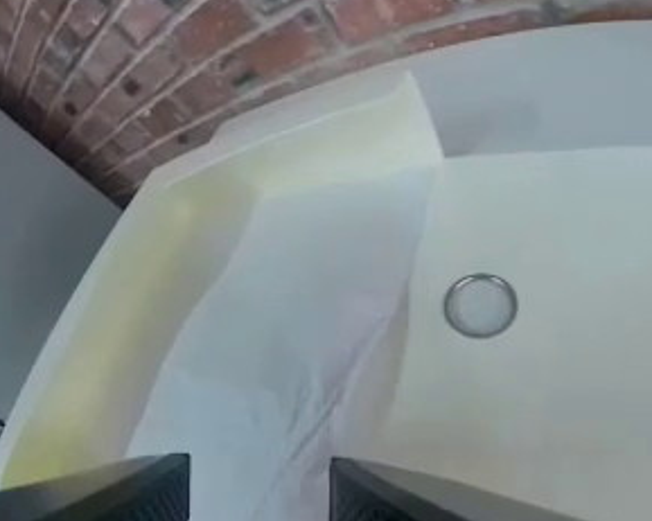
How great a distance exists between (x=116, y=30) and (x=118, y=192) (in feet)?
1.594

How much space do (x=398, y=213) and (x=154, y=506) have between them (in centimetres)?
17.2

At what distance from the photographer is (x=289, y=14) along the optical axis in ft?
0.975

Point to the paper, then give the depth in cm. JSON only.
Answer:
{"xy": [287, 368], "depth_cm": 16.6}

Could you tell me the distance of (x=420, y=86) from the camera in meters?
0.261

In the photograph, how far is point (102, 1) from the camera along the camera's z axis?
0.306 meters

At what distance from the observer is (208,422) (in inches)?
6.67

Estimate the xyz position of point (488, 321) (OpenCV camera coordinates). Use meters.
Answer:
(0.066, 0.023, 0.135)

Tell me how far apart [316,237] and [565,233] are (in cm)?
13.1

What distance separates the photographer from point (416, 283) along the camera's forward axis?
6.29 inches

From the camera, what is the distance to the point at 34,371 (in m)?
0.188

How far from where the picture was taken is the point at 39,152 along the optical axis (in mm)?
497

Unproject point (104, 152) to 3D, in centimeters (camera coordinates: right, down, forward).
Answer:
(-44.1, -23.5, 59.8)

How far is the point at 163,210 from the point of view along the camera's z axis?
26.2 cm

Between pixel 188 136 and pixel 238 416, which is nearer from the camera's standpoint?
pixel 238 416

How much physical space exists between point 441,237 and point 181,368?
177mm

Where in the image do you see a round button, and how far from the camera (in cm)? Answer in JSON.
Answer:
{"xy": [481, 303], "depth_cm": 14.0}

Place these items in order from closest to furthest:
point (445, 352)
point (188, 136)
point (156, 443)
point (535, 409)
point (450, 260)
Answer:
point (535, 409) < point (445, 352) < point (450, 260) < point (156, 443) < point (188, 136)

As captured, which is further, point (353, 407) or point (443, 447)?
point (353, 407)
